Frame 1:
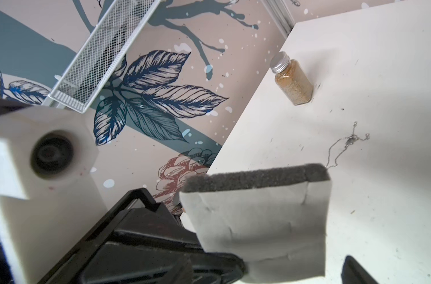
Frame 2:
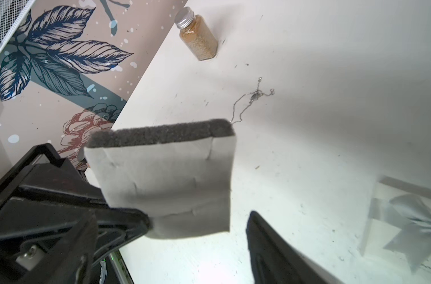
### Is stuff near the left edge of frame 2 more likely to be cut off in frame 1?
no

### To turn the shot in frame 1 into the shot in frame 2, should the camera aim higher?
no

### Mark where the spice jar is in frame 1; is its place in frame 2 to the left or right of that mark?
left

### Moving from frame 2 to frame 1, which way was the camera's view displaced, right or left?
left

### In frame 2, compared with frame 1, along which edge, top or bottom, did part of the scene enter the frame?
bottom

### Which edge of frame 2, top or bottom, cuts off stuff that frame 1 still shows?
top

